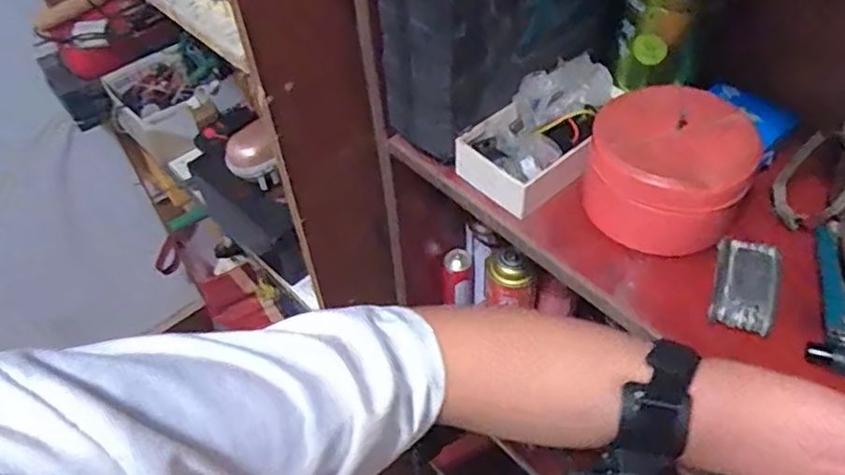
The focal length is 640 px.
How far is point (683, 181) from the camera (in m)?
0.477
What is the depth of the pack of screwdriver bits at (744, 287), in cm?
48.0
